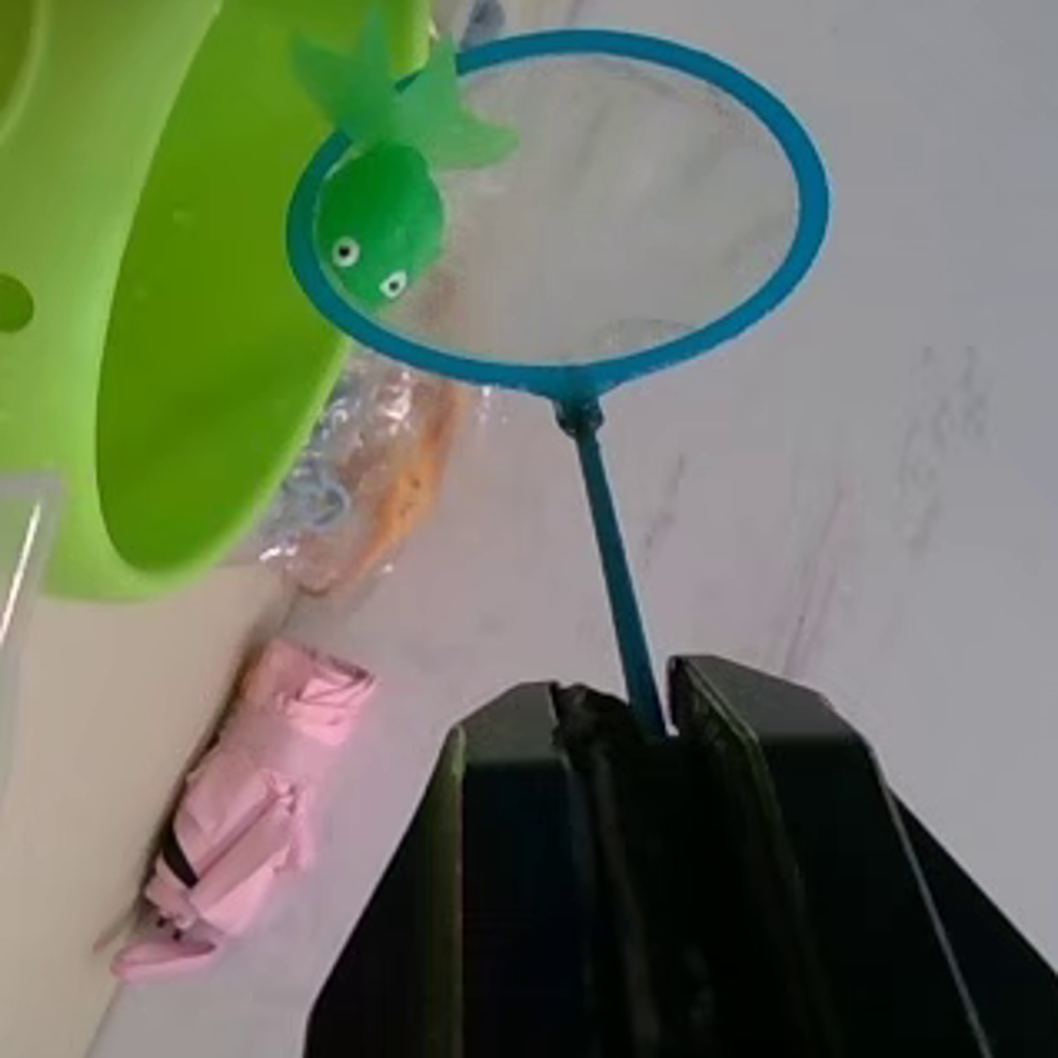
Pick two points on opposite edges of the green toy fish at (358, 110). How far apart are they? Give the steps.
Actual size: about 3.4 cm
Edge pixels: (312, 43), (441, 229)
Size in the image = sqrt((441 - 312)^2 + (229 - 43)^2) = 226 px
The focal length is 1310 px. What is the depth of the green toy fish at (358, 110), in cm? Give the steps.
Distance = focal length * actual size / size in the image = 1310 * 3.4 / 226 = 19.7 cm
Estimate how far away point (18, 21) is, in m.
0.147
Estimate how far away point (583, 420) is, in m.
0.176
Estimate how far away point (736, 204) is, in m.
0.187
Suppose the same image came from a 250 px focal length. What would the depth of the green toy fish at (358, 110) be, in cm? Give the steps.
Distance = focal length * actual size / size in the image = 250 * 3.4 / 226 = 3.8 cm
